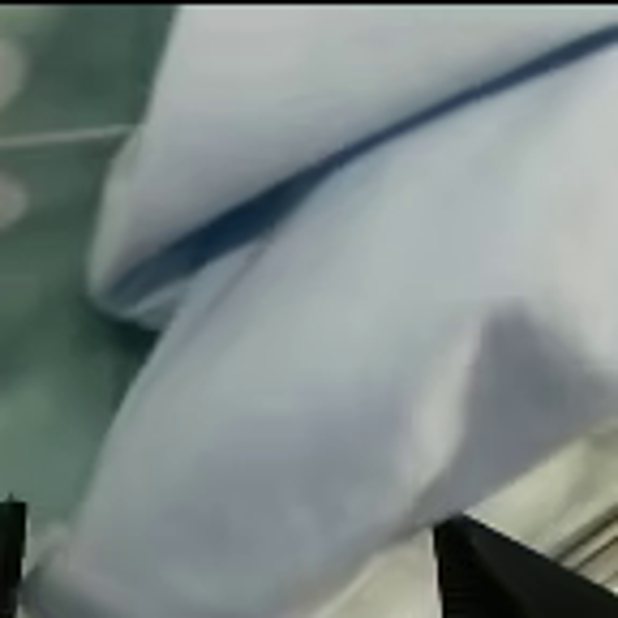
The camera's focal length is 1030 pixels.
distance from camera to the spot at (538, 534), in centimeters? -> 38.5
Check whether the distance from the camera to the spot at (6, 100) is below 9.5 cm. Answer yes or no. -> No.
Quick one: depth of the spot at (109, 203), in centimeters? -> 19.0
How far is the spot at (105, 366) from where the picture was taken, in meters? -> 0.204
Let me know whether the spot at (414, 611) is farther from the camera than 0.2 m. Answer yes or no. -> Yes.
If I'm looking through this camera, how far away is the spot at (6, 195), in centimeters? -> 17.6
